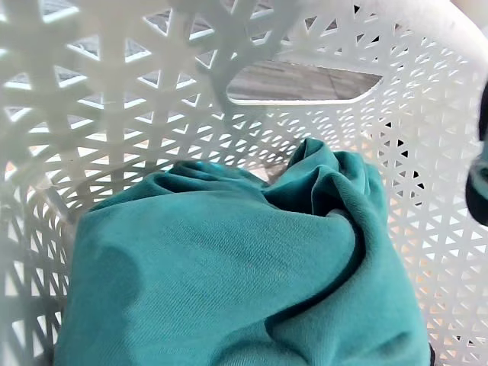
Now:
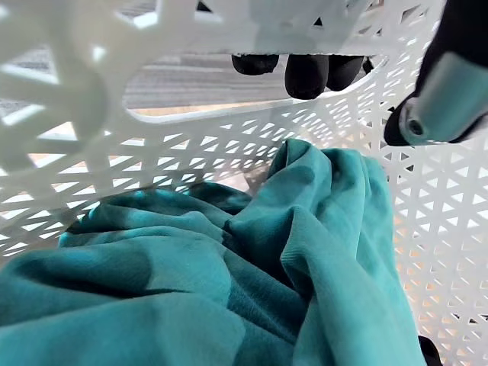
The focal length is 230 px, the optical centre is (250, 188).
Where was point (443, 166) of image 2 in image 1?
[425, 209]
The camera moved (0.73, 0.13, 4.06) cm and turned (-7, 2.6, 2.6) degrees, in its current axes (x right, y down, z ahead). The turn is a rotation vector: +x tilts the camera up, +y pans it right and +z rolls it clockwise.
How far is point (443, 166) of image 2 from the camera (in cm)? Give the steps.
Same point in image 1: (425, 209)
Lens distortion: small
With the camera's turn undone = (425, 209) rotated by (7, -2.6, -2.6) degrees = (409, 173)
Parallax in x = 409 − 443 = -34 px
Pixels from centre = 409 − 250 = 159 px
Depth = (focal length × move right − pixels from centre × move ahead) ÷ parallax = (230 × 0.73 − 159 × 4.06) ÷ (-34) = (167.9 − 645.54) ÷ (-34) = -477.64 ÷ (-34) = 14.0 cm
